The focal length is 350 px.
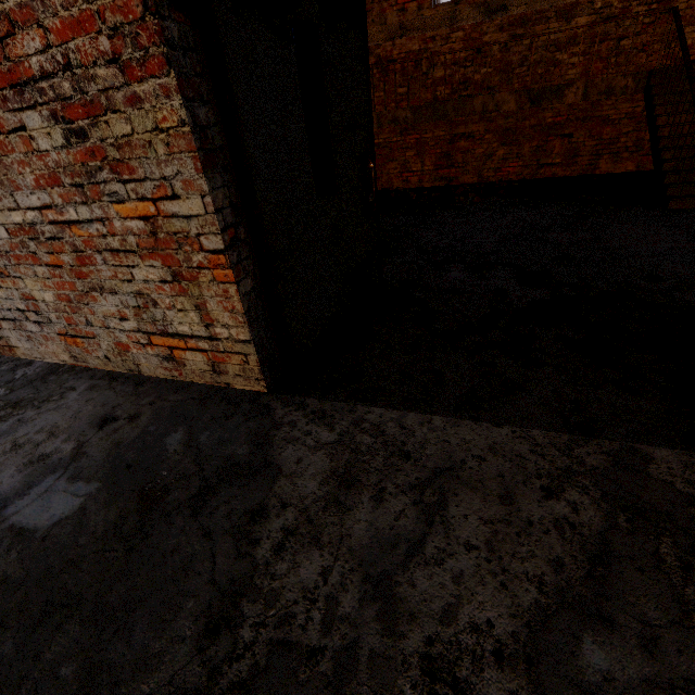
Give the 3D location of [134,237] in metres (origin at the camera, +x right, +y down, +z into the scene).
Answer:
(-1.24, -0.64, 2.03)

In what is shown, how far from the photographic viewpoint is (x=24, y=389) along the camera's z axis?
276 cm

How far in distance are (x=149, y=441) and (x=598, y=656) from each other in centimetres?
224

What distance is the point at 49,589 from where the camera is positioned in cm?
141

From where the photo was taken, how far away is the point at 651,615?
1.12 m

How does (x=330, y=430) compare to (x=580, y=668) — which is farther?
(x=330, y=430)

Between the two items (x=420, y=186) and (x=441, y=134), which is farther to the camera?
(x=420, y=186)

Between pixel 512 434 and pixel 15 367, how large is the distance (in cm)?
404

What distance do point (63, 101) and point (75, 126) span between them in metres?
0.11

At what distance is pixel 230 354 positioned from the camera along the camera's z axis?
2.29 metres

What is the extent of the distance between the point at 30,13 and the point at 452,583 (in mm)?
2949

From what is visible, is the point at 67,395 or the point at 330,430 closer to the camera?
the point at 330,430

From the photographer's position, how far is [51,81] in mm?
1678

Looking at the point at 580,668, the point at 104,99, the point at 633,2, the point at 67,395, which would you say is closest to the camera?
the point at 580,668

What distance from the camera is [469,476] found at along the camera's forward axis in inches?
64.3

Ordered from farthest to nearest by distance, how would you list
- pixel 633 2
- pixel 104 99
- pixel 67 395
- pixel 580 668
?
pixel 633 2
pixel 67 395
pixel 104 99
pixel 580 668

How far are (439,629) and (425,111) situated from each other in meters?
8.68

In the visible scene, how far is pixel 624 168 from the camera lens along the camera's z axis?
8.01m

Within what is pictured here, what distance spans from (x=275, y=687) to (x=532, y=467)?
1323mm

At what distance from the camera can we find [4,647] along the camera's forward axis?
1.25m

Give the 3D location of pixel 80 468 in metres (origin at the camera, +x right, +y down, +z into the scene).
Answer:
(-1.50, 0.68, 1.96)

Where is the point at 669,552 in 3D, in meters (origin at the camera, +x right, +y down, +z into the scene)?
(1.18, 0.75, 1.27)

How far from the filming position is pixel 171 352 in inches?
97.6
